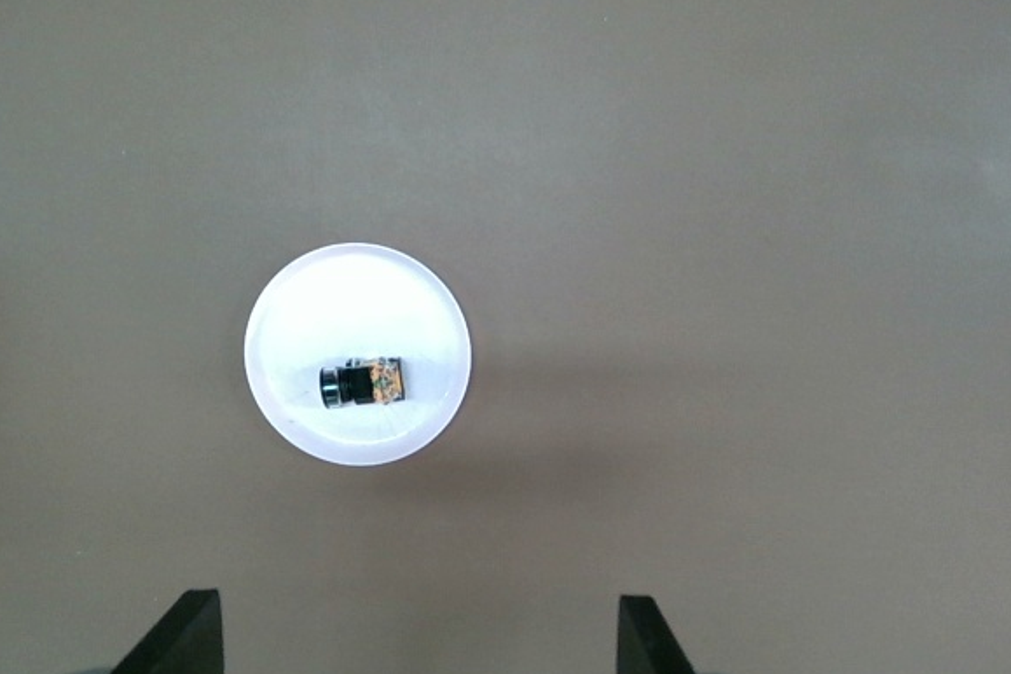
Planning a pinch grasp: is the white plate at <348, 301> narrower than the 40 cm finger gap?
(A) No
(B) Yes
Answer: B
